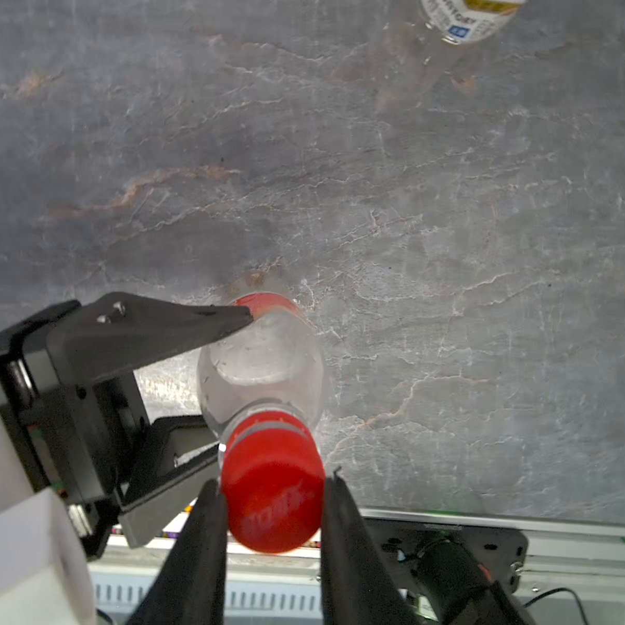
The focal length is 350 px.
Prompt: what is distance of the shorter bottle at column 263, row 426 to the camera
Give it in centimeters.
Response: 9.8 centimeters

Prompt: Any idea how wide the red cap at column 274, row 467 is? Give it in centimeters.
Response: 2.6 centimeters

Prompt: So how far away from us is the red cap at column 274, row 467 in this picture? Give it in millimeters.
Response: 87 millimeters

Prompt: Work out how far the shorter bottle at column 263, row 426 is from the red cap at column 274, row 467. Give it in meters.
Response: 0.013 meters

